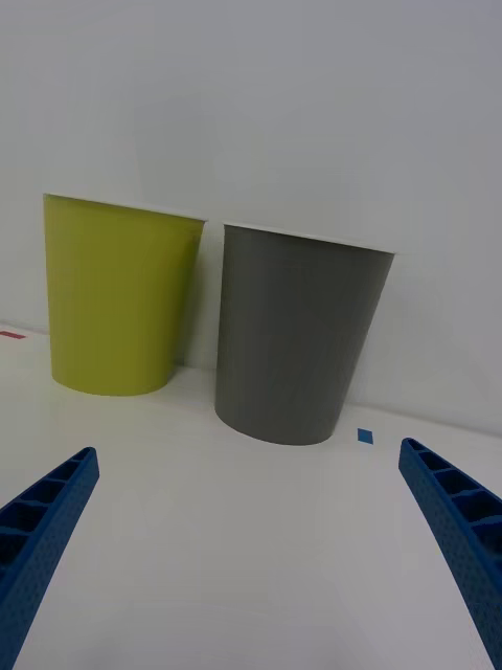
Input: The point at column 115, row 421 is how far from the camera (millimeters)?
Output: 452 millimeters.
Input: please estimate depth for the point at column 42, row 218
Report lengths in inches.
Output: 25.3 inches.
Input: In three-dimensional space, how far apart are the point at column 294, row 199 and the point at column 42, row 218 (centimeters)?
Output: 39.6 centimeters.
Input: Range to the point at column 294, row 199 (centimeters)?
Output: 56.8 centimeters.
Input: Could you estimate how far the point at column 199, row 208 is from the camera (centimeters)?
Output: 59.5 centimeters.
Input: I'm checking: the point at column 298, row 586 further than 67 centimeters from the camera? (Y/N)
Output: N.
